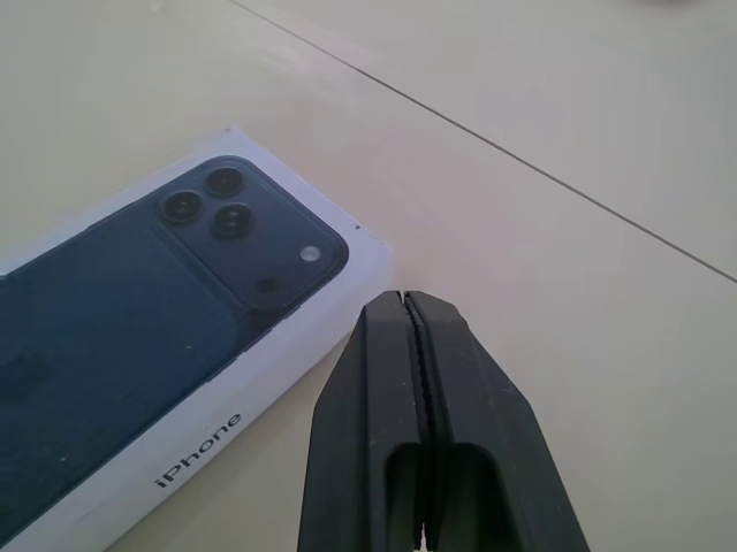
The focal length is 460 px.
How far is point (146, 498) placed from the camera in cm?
11.1

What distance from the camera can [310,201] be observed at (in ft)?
0.49

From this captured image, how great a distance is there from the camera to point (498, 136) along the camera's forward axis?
0.734ft

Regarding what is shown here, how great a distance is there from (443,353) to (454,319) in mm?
10

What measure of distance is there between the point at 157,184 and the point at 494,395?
132 millimetres

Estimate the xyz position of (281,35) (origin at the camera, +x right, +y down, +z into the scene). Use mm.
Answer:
(-49, -145, 271)

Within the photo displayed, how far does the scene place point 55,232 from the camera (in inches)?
5.53

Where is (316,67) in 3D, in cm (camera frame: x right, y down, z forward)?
(-2.6, -11.7, 25.4)

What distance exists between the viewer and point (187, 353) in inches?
4.65

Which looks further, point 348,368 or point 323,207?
point 323,207

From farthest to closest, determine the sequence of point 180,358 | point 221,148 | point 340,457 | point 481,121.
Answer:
point 481,121, point 221,148, point 180,358, point 340,457

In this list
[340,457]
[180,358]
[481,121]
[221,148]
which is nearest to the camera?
[340,457]

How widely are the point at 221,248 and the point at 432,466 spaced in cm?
9.8

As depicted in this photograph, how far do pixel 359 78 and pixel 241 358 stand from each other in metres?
0.19

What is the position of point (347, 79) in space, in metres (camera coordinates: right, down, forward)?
(-0.008, -0.108, 0.249)

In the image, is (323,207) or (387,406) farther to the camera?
(323,207)

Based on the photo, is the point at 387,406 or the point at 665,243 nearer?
the point at 387,406

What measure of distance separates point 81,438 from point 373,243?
92mm

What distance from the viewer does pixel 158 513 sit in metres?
0.12

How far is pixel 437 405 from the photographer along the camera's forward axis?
6.3 cm

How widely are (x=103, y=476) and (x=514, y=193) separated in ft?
0.59

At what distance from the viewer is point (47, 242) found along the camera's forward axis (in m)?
0.14

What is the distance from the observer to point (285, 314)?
0.412 feet
